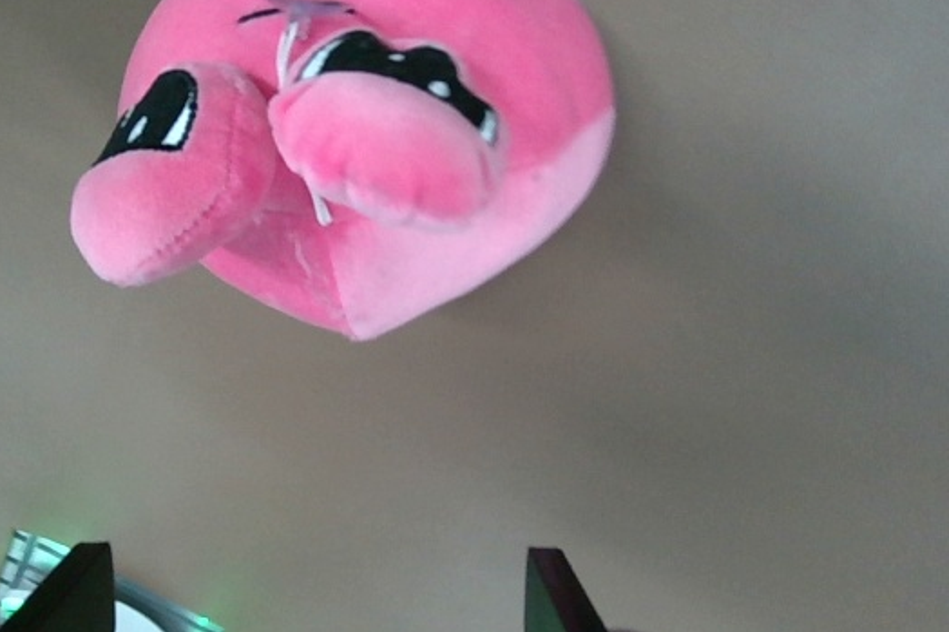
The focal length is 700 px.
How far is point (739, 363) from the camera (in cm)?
36.9
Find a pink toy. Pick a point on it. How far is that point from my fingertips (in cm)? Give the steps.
Where the fingertips would meet: pixel (327, 564), depth: about 16.4 cm
Pink toy: pixel (366, 105), depth: about 15.1 cm
Ahead = object depth - fingertip depth = 15.1 - 16.4 = -1.3 cm
Right of the fingertips: about 0.9 cm
Down from the fingertips: about -10.3 cm
Total distance = sqrt(ahead^2 + right^2 + down^2) = sqrt((-1.3)^2 + 0.9^2 + (-10.3)^2) = 10.4 cm
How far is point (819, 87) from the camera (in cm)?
29.3
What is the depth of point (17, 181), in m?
0.397
